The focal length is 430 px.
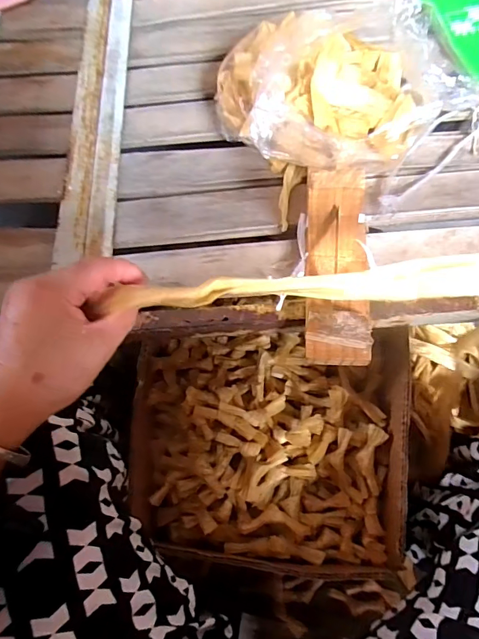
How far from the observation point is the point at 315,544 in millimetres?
496

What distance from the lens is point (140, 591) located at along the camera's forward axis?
336 mm

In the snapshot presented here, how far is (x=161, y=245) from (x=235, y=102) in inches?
7.35

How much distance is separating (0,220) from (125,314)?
2.543ft

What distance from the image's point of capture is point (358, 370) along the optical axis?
58.1 cm

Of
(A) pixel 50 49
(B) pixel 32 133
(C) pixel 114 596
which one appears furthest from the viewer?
(A) pixel 50 49

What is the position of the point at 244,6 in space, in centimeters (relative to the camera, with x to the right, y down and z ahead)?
(0.8, -45.5, 64.2)

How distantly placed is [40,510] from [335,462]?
32.8cm

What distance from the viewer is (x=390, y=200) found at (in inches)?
18.23

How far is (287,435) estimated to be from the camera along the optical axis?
52.0cm

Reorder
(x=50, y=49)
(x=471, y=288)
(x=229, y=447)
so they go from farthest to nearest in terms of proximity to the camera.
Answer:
(x=50, y=49) > (x=229, y=447) > (x=471, y=288)

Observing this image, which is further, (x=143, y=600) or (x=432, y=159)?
(x=432, y=159)

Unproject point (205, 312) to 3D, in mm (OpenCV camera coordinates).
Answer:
(-35, -7, 439)

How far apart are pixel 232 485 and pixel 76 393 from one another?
0.293 metres

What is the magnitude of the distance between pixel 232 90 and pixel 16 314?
0.389 metres

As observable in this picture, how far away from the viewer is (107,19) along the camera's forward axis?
66.0cm

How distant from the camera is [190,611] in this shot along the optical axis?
14.65 inches

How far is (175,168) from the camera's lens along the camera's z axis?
1.732 feet

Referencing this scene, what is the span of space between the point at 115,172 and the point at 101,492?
14.73 inches

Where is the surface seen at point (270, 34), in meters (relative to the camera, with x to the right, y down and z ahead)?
(0.036, -0.337, 0.519)

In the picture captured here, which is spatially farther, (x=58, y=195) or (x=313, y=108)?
(x=58, y=195)

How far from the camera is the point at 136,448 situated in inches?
19.30

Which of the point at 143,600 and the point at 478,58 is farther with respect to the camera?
the point at 478,58
